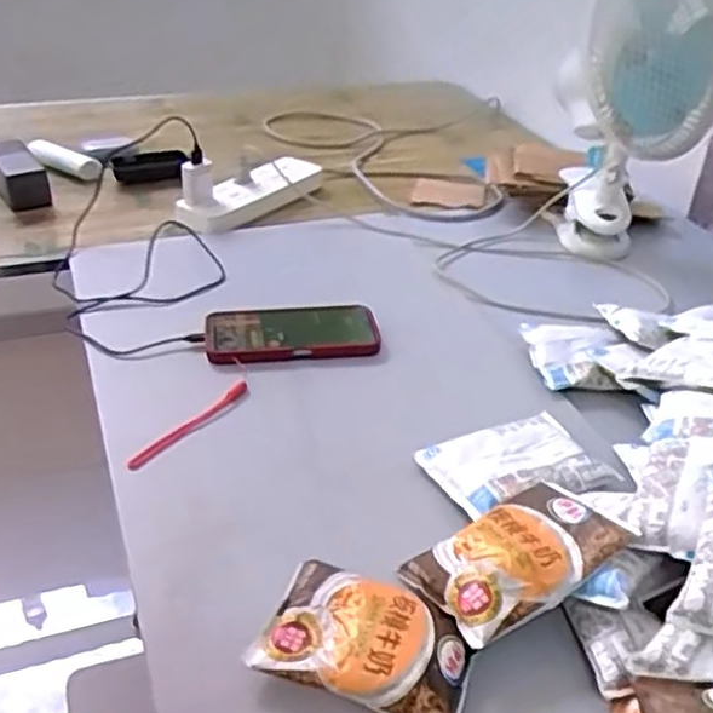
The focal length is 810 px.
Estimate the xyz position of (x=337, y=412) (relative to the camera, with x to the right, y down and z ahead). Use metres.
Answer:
(-0.017, 0.049, 0.703)

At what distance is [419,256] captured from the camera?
97.4cm

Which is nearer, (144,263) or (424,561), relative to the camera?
(424,561)

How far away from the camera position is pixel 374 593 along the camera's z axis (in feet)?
1.638

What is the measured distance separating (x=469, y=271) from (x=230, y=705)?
2.016 feet

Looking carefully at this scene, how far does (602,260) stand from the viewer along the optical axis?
3.297 ft

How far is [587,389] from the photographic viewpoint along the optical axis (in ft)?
2.441

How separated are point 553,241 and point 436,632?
2.148ft

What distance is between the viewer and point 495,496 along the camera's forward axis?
0.584m

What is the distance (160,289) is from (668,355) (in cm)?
51.8

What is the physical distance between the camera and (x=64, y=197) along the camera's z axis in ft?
3.892

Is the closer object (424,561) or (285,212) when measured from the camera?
(424,561)

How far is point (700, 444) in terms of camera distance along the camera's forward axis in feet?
1.850

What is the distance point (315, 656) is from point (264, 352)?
0.362 metres

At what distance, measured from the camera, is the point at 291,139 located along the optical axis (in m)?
1.430

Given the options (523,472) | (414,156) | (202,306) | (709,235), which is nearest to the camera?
(523,472)

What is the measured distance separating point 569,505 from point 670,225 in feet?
2.164

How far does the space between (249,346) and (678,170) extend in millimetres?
839

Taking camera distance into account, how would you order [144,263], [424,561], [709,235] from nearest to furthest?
[424,561] → [144,263] → [709,235]

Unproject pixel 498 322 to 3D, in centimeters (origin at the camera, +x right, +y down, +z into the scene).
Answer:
(14.9, -3.5, 85.2)

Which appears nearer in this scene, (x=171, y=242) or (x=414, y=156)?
(x=171, y=242)

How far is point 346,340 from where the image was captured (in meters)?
0.786

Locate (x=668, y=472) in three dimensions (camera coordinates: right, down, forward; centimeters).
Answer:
(20.9, 7.8, 54.0)
